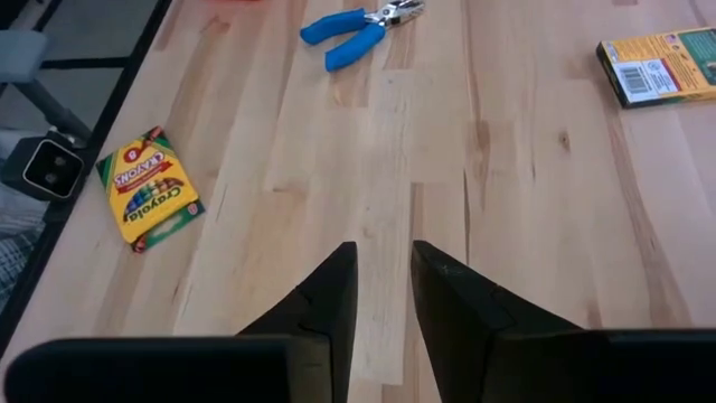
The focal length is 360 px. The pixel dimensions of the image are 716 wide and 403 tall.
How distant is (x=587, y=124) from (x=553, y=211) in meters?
0.092

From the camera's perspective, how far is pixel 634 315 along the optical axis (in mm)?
247

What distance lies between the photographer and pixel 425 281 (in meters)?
0.098

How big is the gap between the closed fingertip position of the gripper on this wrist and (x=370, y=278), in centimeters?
17.9

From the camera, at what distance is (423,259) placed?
99 mm

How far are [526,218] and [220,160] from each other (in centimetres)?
27.8

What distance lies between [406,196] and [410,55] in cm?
16.3

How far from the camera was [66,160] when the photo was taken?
33.9 centimetres

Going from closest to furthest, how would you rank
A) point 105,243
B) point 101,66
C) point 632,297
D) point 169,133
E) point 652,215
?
point 632,297 < point 652,215 < point 105,243 < point 169,133 < point 101,66

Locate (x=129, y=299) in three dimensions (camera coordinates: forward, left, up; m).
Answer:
(0.301, 0.189, -0.084)

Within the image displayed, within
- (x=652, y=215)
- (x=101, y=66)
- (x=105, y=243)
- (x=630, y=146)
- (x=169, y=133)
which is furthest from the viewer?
(x=101, y=66)

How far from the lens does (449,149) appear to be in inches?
12.71

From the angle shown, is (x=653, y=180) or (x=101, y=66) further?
(x=101, y=66)

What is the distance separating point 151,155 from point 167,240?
90 millimetres

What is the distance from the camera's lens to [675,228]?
0.877ft

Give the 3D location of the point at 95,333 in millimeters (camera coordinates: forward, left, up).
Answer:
(292, 211, -109)

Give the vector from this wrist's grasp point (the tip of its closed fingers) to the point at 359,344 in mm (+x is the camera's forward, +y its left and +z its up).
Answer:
(154, 8, -87)

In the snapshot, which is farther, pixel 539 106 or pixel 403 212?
pixel 539 106

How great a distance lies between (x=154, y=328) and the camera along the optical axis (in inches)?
11.32

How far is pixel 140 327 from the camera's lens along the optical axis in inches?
11.38

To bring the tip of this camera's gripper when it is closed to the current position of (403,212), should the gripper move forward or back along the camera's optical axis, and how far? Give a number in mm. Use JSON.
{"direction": "forward", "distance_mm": 194}

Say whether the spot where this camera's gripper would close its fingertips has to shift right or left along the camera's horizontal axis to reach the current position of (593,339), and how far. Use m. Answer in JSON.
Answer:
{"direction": "right", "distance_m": 0.016}

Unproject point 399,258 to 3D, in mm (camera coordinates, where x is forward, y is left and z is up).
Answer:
(287, -34, -46)

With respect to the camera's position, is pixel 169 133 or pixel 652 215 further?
pixel 169 133

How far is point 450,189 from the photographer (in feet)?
1.004

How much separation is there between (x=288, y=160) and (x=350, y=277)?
27.1cm

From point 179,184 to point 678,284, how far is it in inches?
15.82
